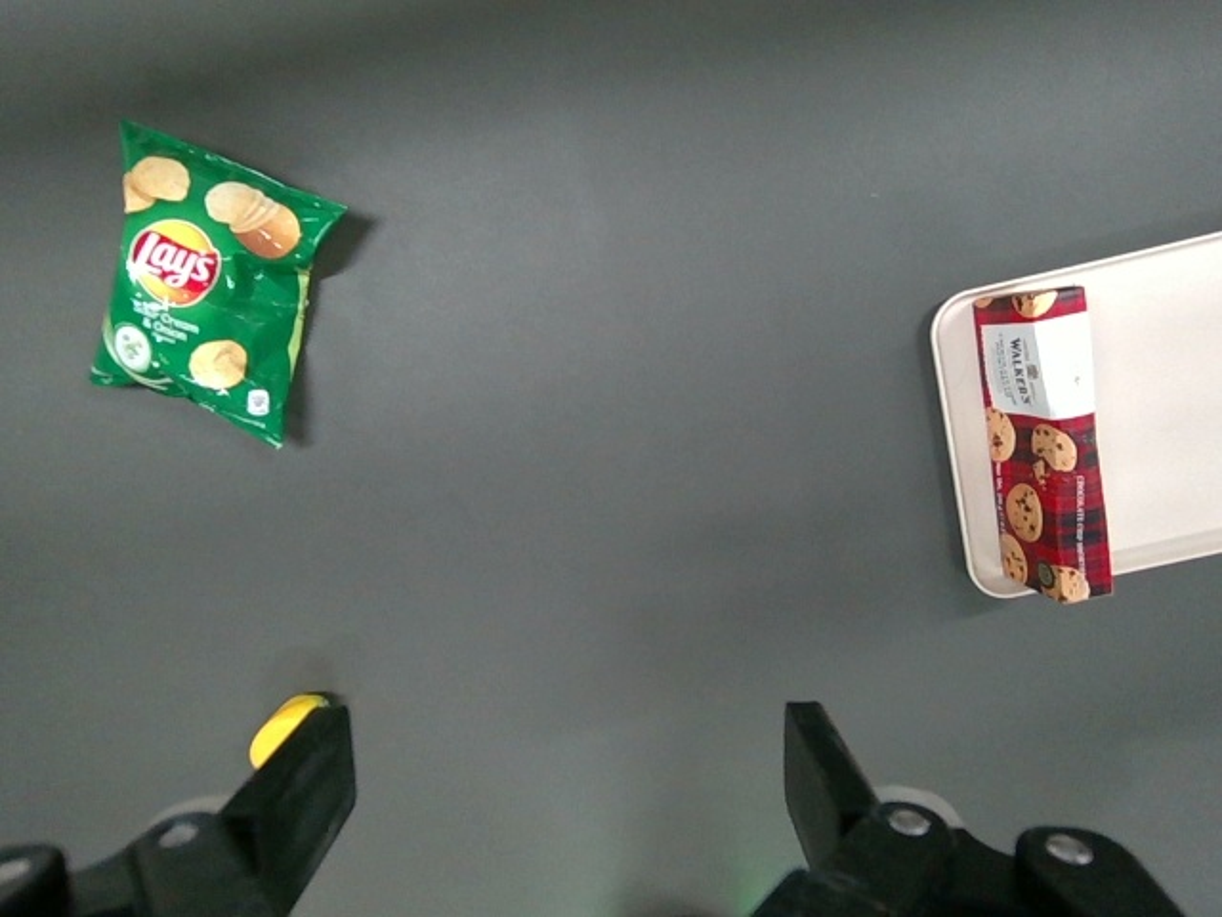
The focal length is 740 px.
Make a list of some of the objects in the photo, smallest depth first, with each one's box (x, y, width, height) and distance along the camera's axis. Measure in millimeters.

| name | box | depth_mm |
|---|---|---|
| red cookie package | [974, 287, 139, 317] | 540 |
| green chip bag | [90, 122, 256, 325] | 575 |
| white tray | [932, 233, 290, 365] | 607 |

